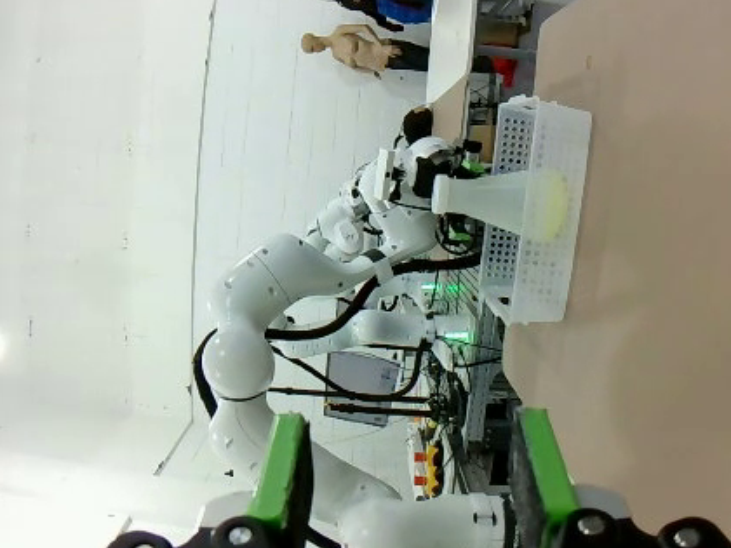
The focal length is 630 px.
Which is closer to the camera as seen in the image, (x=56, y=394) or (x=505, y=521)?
(x=505, y=521)

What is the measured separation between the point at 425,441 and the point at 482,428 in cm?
36.3

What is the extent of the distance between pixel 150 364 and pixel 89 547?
1.61 m

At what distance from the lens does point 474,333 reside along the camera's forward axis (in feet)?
6.56

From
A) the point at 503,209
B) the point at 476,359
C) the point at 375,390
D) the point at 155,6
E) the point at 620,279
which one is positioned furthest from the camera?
the point at 155,6

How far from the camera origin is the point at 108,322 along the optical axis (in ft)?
14.75

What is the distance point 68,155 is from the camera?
13.757 feet

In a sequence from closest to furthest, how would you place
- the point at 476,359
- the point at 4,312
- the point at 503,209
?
the point at 503,209 < the point at 476,359 < the point at 4,312

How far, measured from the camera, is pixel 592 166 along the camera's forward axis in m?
0.71

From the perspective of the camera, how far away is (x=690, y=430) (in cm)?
44.7

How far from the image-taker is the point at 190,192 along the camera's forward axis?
435.2 centimetres

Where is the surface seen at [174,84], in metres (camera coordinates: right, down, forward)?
(-1.349, -1.333, 4.177)

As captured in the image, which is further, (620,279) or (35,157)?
(35,157)

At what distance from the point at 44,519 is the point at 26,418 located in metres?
1.21

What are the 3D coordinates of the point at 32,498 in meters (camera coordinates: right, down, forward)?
(-2.202, 1.465, 3.569)

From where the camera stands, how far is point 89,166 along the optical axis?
13.876ft

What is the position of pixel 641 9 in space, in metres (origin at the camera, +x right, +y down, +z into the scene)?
(0.289, -0.281, 0.582)

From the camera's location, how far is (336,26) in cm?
421.2

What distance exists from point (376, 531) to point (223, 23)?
159.36 inches

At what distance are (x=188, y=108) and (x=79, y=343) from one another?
6.450 ft

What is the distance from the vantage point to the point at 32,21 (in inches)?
155.18

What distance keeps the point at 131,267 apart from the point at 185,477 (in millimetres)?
1564

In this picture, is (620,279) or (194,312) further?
(194,312)
